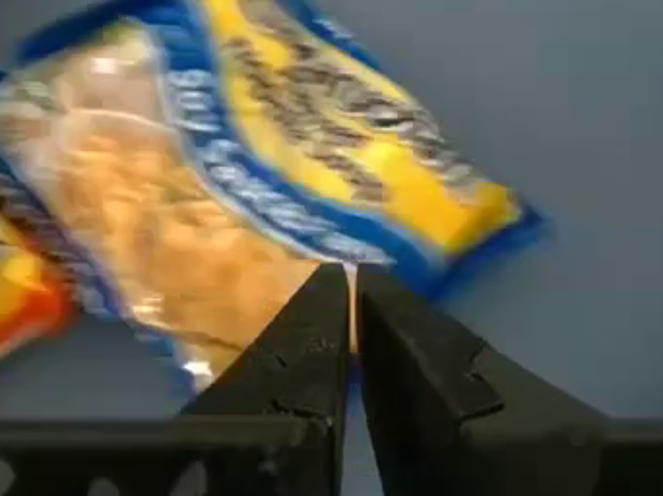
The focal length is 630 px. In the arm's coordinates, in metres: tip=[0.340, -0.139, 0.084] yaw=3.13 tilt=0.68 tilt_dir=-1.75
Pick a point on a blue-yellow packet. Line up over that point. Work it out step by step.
Blue-yellow packet: pixel (249, 157)
Spot straight below the gripper: (290, 332)
Offset right in the image ~ -0.017 m
Offset up in the image ~ 0.044 m
Image right, in the arm's axes = (cos(yaw), sin(yaw)) = (cos(3.13), sin(3.13)) = (-1.000, 0.012)
Image up, in the arm's axes = (-sin(yaw), cos(yaw)) = (-0.012, -1.000)
Move = offset right * image right + offset up * image up = -0.017 * (-1.000, 0.012) + 0.044 * (-0.012, -1.000) = (0.016, -0.044) m
New position = tip + move = (0.340, -0.139) + (0.016, -0.044) = (0.356, -0.183) m
Length of the move = sqrt(0.016**2 + (-0.044)**2) = 0.047 m
Lined up before the move (within 0.02 m)? 0.047 >= 0.02, so no
